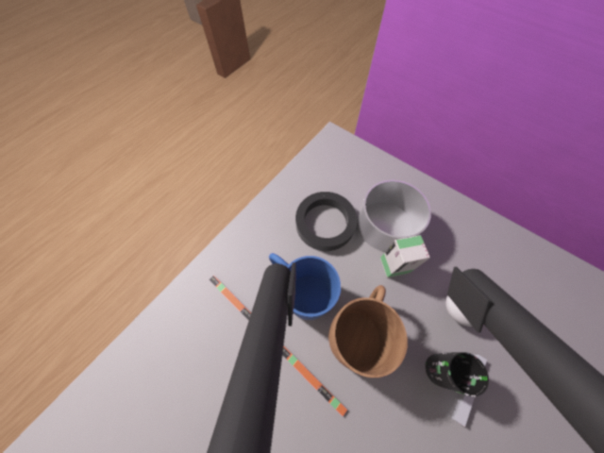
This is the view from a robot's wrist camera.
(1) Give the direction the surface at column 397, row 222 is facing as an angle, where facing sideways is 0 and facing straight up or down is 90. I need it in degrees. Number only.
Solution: 90
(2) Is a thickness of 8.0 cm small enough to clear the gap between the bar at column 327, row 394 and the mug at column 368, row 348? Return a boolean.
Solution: False
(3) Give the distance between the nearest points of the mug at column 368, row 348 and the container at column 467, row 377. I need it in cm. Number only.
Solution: 6.1
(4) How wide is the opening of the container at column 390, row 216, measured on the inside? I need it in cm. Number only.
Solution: 9.9
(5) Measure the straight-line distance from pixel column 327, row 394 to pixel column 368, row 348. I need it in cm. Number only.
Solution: 8.5
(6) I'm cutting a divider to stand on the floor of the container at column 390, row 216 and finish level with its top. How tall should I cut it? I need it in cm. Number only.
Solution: 6.4
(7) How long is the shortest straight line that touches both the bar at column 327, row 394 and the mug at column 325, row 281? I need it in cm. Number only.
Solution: 4.3
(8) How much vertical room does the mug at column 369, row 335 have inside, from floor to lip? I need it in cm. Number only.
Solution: 9.6
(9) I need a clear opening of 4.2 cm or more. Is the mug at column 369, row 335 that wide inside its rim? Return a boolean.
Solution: True
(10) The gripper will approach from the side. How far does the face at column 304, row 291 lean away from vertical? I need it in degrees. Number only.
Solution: 90
